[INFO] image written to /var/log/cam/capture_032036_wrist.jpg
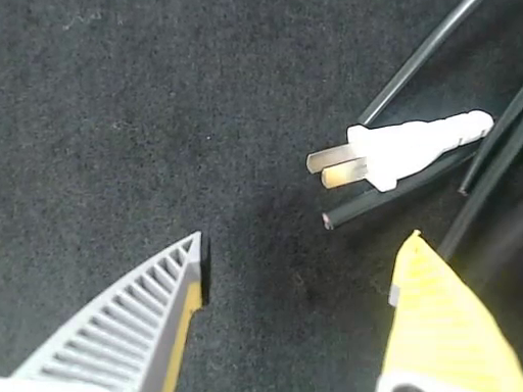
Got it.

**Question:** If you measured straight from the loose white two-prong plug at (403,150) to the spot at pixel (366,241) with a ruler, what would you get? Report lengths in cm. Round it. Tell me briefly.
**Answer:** Somewhere around 3 cm.

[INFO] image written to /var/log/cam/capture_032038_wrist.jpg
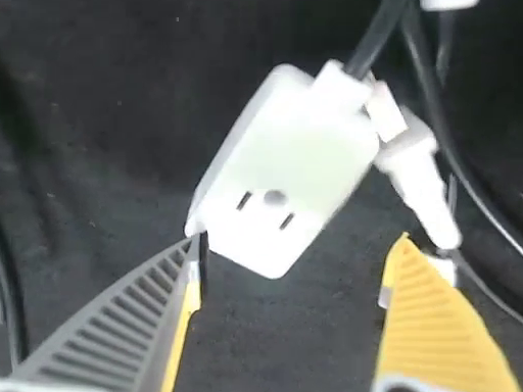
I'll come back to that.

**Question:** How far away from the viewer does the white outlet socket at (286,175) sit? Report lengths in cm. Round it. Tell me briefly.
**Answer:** Looks like 11 cm.

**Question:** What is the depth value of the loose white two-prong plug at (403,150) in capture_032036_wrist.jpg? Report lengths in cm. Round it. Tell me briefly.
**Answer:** 13 cm.

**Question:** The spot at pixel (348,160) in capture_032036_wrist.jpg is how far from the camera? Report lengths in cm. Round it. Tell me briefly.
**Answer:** It's 13 cm away.

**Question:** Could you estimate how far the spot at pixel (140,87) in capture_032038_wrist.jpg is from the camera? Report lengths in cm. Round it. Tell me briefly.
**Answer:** Its depth is about 12 cm.

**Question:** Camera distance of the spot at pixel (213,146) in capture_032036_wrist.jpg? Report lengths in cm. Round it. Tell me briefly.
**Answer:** 15 cm, roughly.

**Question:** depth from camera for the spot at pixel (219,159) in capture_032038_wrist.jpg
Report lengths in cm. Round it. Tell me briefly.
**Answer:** Roughly 12 cm.

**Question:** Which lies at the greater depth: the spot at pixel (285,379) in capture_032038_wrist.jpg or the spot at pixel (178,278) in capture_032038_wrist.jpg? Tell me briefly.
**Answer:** The more distant is the spot at pixel (285,379) in capture_032038_wrist.jpg.

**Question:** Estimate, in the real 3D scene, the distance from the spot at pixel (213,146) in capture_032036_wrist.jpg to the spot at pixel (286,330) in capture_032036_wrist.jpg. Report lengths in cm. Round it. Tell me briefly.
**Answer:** Approximately 6 cm.

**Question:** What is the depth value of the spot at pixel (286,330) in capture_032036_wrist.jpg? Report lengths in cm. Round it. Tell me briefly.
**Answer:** Depth: 15 cm.

